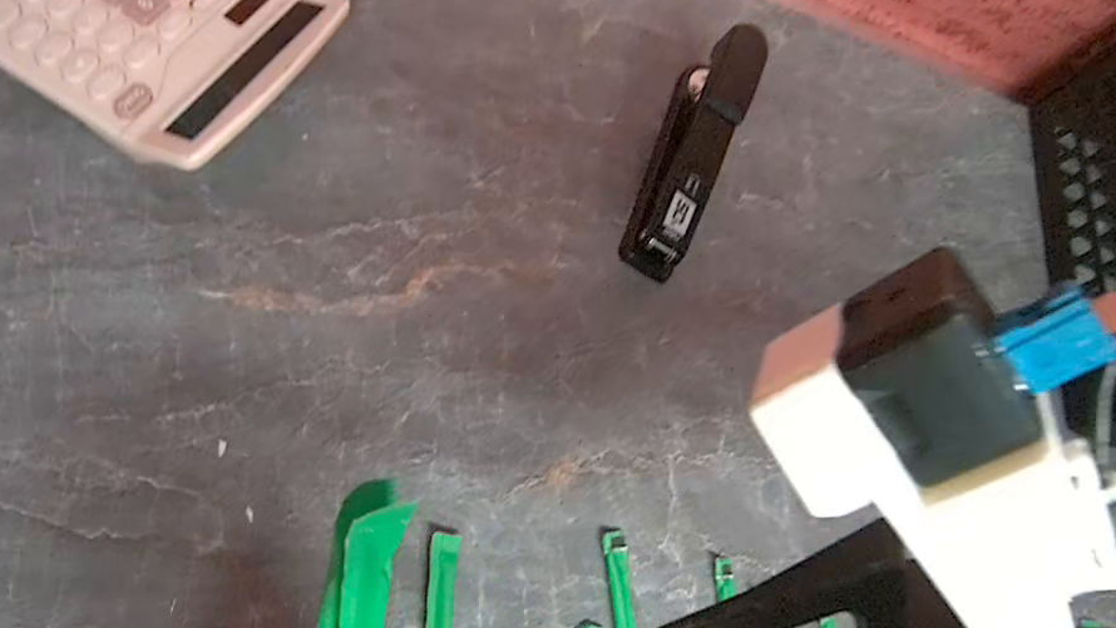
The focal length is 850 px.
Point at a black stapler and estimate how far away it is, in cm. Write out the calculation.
Location: (712, 93)
Edges: (639, 271), (742, 24)
Size in pixels = √((742 − 639)² + (271 − 24)²) = 268 px
Actual size ≈ 15.0 cm
Depth = focal length × actual size / size in pixels = 850 × 15.0 / 268 = 47.6 cm
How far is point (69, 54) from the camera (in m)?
0.378
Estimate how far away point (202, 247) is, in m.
0.389
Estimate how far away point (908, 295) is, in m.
0.162
